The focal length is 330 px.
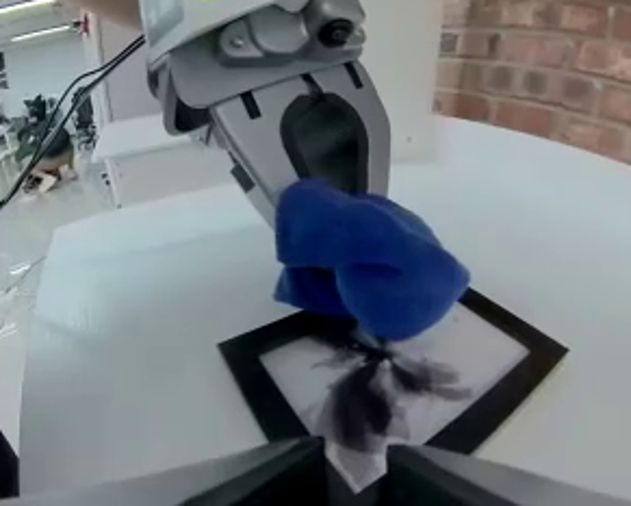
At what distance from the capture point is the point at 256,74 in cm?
14.0

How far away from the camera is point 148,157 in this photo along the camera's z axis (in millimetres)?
858

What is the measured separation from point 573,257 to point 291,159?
279 mm

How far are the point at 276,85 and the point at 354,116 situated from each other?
4.6cm

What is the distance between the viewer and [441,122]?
20.89 inches

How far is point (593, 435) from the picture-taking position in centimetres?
11.2

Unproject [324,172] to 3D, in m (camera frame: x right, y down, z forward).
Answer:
(0.005, -0.047, 0.190)

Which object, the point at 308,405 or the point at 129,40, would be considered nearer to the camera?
the point at 308,405

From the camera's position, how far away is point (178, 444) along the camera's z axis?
0.429 feet

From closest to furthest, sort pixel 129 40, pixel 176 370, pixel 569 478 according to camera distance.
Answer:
1. pixel 569 478
2. pixel 176 370
3. pixel 129 40

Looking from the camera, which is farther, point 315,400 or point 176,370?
point 176,370

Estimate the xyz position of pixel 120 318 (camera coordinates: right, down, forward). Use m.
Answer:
(-0.133, 0.042, 0.206)

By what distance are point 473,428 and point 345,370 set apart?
6.6 centimetres

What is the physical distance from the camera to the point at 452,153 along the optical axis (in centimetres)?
52.8

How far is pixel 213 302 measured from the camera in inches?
8.54

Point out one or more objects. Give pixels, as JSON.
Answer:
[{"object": "black cable", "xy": [14, 194]}]

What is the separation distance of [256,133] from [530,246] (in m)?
0.27

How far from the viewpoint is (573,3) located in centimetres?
33.3
